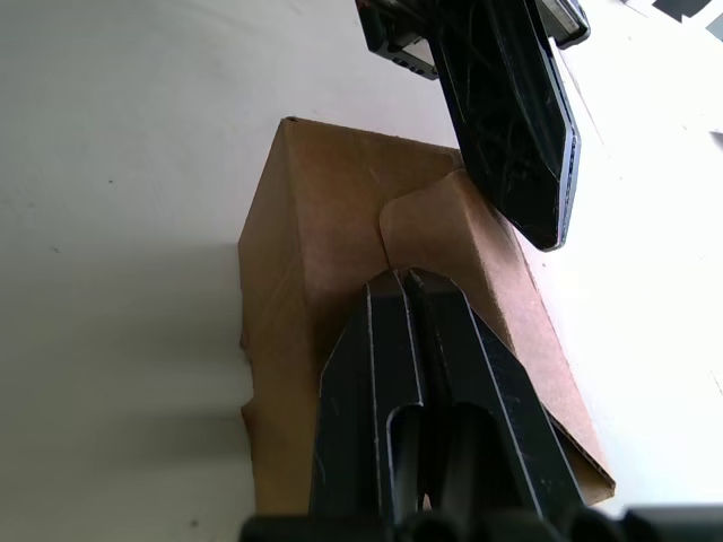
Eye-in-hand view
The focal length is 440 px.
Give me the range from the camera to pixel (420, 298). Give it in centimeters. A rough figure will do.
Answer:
8 cm.
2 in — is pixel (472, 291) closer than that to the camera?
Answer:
No.
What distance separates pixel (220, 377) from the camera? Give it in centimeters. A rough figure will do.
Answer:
11 cm.
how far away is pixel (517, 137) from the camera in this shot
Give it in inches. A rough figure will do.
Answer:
4 in.
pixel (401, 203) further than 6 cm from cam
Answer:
Yes.
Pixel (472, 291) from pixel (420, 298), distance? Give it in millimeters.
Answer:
23 mm.
